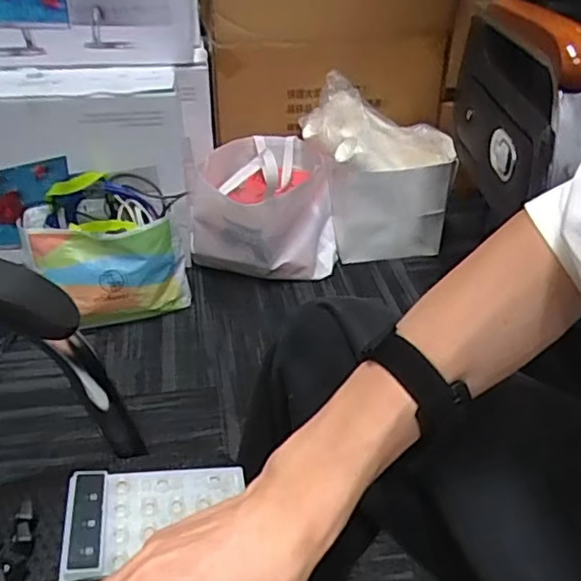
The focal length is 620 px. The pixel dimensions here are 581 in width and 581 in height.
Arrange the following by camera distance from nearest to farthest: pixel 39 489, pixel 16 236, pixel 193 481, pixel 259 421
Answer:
pixel 193 481 < pixel 259 421 < pixel 39 489 < pixel 16 236

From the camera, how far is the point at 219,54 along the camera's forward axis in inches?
63.93

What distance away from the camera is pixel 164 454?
1.11 m

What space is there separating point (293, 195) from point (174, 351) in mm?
451

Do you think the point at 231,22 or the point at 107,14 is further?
the point at 231,22

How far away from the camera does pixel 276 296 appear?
4.860 ft

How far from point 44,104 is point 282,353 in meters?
0.94

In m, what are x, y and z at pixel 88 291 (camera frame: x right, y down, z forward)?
(-0.427, 0.003, 1.307)

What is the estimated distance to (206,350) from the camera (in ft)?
4.29

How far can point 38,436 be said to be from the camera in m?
1.12

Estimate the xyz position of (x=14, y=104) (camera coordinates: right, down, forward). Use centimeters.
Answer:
(-53.0, -35.7, 118.8)

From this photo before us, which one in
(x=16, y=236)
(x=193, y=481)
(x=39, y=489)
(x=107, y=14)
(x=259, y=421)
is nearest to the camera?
(x=193, y=481)

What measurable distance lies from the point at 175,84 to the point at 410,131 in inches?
21.85

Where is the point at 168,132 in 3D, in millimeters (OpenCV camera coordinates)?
(-274, -356, 1392)

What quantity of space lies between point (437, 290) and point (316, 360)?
13.9cm

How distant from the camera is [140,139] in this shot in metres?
1.37

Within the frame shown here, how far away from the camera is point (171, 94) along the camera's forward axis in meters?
1.30

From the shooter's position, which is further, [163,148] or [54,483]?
[163,148]

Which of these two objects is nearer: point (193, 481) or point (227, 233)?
point (193, 481)

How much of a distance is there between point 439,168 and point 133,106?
2.312ft

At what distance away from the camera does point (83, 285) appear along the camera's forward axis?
4.278 ft

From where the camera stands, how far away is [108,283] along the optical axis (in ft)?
4.29

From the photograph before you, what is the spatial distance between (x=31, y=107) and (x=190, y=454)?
2.408 feet
